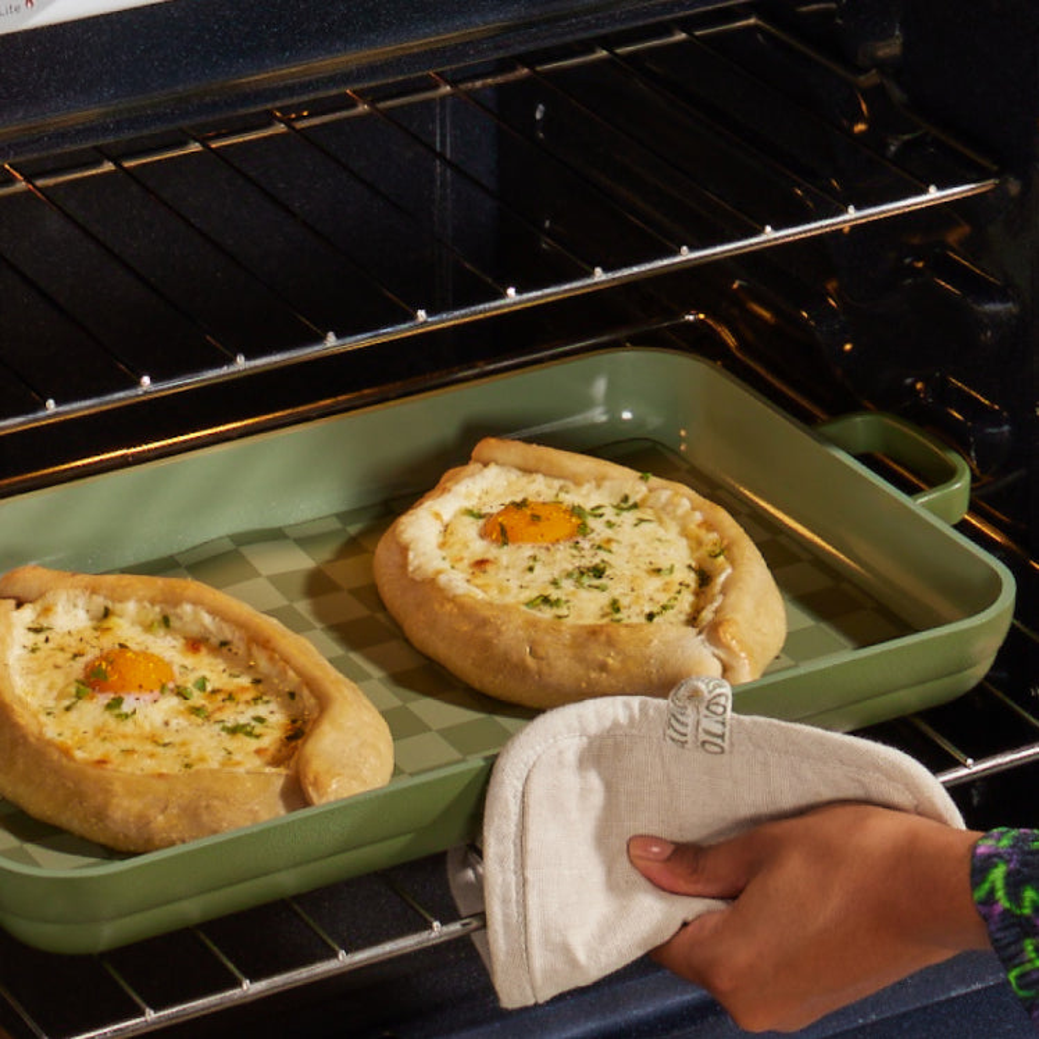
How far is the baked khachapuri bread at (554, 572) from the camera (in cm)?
157.3
